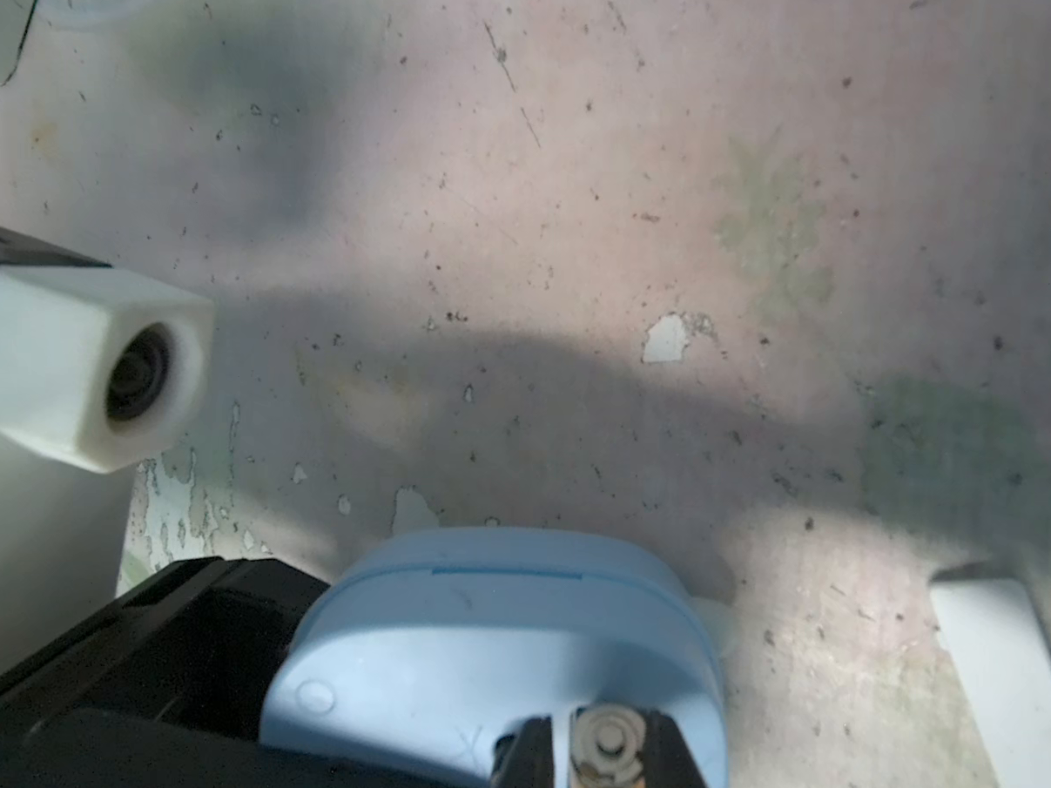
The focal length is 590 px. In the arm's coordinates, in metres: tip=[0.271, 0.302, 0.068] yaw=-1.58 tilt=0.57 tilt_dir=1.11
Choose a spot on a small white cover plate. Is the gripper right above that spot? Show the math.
Small white cover plate: pixel (1024, 715)
Going straight down, the gripper lands at: (699, 588)
Error right in the picture: about 0.064 m
Error up in the picture: about -0.005 m
Picture right, in the arm's axes = (cos(yaw), sin(yaw)) = (cos(-1.58), sin(-1.58)) = (-0.009, -1.000)
Picture up, in the arm's axes = (-sin(yaw), cos(yaw)) = (1.000, -0.009)
Move = error right * picture right + error up * picture up = 0.064 * (-0.009, -1.000) + (-0.005) * (1.000, -0.009) = (-0.006, -0.064) m
New position = tip + move = (0.271, 0.302) + (-0.006, -0.064) = (0.265, 0.238) m
Distance to move = sqrt((-0.006)^2 + (-0.064)^2) = 0.064 m
Lined up (within 0.02 m)? 0.064 >= 0.02, so no
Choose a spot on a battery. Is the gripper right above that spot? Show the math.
Battery: pixel (608, 777)
Going straight down, the gripper lands at: (699, 588)
Error right in the picture: about 0.011 m (as if seen from straight overhead; perspective puts the point's pixel left of the landing spot)
Error up in the picture: about 0.010 m (as if seen from straight overhead; perspective puts the point's pixel below the landing spot)
Picture right, in the arm's axes = (cos(yaw), sin(yaw)) = (cos(-1.58), sin(-1.58)) = (-0.009, -1.000)
Picture up, in the arm's axes = (-sin(yaw), cos(yaw)) = (1.000, -0.009)
Move = error right * picture right + error up * picture up = 0.011 * (-0.009, -1.000) + 0.010 * (1.000, -0.009) = (0.010, -0.011) m
New position = tip + move = (0.271, 0.302) + (0.010, -0.011) = (0.281, 0.291) m
Distance to move = sqrt(0.010^2 + (-0.011)^2) = 0.015 m
Lined up (within 0.02 m)? 0.015 < 0.02, so yes
